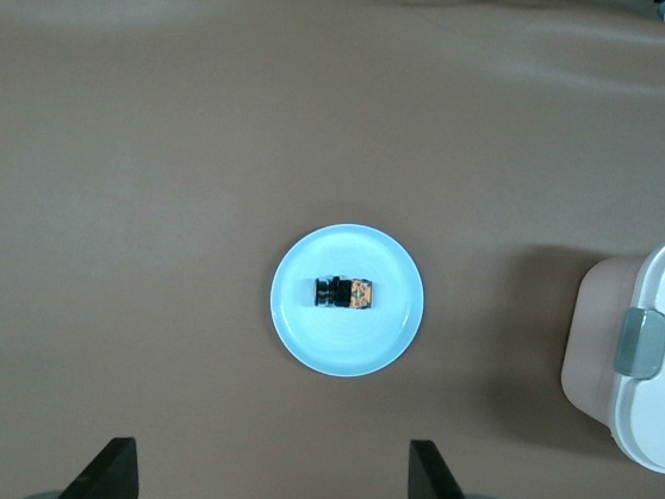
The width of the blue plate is 0.187 metres.
